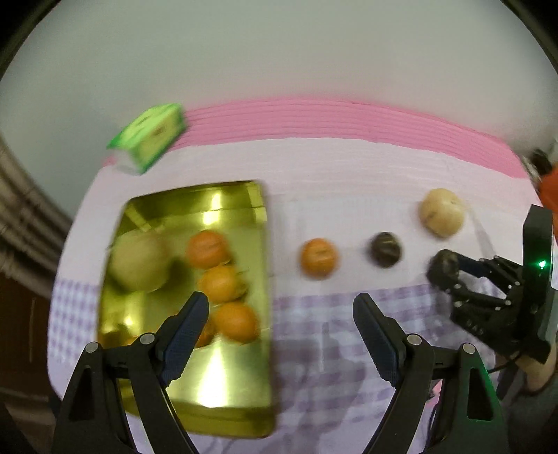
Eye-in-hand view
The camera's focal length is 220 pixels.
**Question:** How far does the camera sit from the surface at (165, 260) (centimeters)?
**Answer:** 18.7

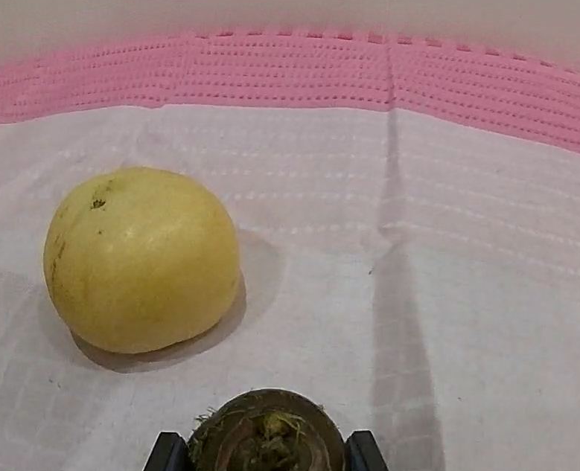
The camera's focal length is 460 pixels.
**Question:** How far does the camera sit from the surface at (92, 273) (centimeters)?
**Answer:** 13.9

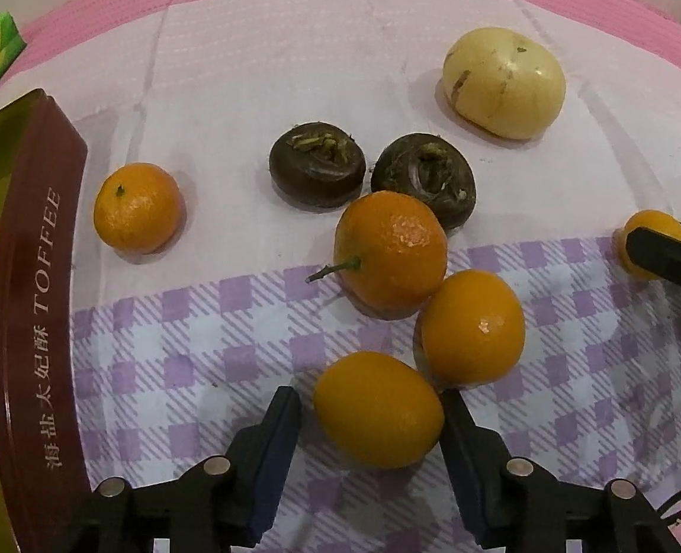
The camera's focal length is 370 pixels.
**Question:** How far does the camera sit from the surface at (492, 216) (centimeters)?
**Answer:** 15.8

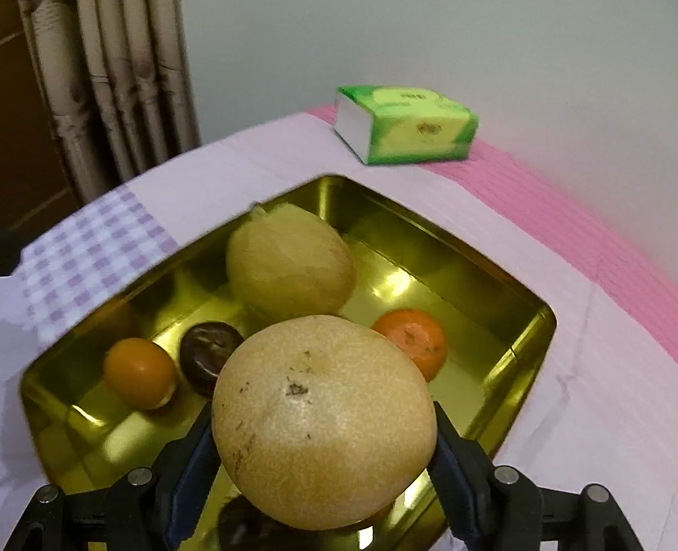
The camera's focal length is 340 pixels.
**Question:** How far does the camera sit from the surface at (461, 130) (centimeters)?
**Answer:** 34.9

